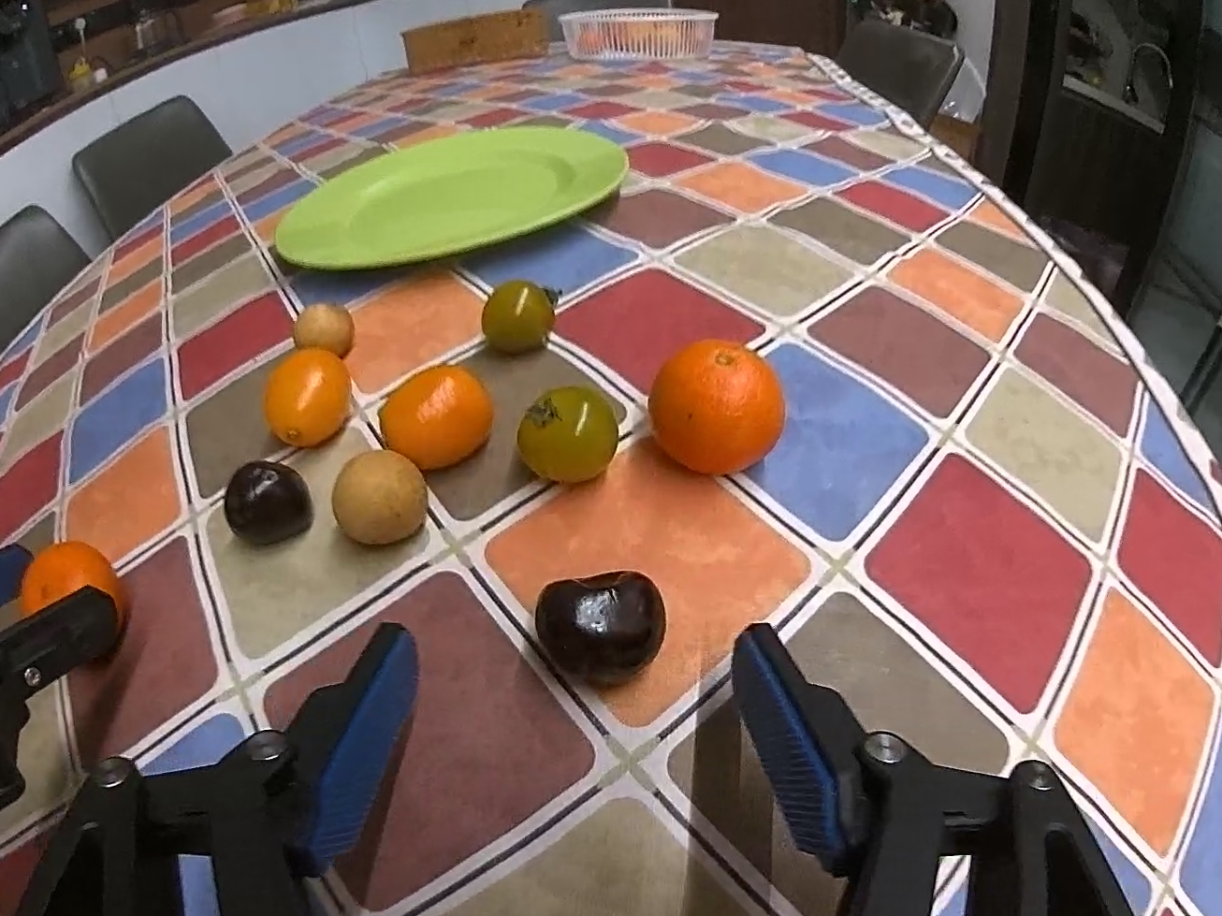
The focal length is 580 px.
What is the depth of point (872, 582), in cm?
14.1
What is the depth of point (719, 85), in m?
0.553
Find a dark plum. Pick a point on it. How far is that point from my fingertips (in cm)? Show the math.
Where the fingertips would meet: at (580, 633), depth ≈ 12.9 cm
Dark plum: at (600, 614), depth ≈ 12.0 cm
Forward = object depth - fingertip depth = 12.0 - 12.9 = -0.9 cm
Right of the fingertips ≈ 0.4 cm
Down from the fingertips ≈ -0.7 cm
Total distance = sqrt(forward^2 + right^2 + down^2) = sqrt((-0.9)^2 + 0.4^2 + (-0.7)^2) = 1.2 cm
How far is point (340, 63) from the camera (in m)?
1.479
